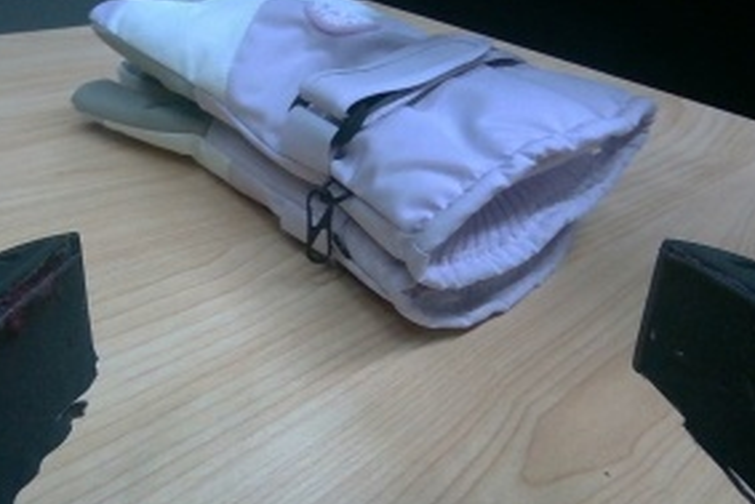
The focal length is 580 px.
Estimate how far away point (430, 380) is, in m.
0.176
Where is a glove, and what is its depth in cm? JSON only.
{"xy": [449, 150], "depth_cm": 16.4}
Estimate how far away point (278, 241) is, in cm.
23.4
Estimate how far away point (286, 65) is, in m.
0.214
